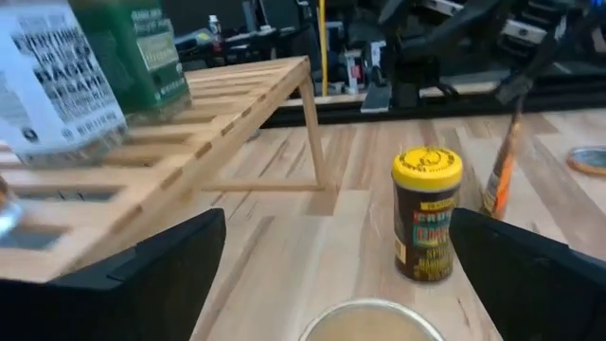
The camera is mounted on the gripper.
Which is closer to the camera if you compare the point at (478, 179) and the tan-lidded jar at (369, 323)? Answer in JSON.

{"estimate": "tan-lidded jar at (369, 323)"}

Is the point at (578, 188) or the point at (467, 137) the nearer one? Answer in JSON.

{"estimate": "point at (578, 188)"}

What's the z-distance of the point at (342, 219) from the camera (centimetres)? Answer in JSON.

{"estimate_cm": 37.4}

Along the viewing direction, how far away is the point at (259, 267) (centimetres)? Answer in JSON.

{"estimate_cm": 32.8}

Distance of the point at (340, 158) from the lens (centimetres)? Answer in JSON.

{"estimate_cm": 51.1}

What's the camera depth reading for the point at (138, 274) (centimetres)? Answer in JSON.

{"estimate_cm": 6.0}

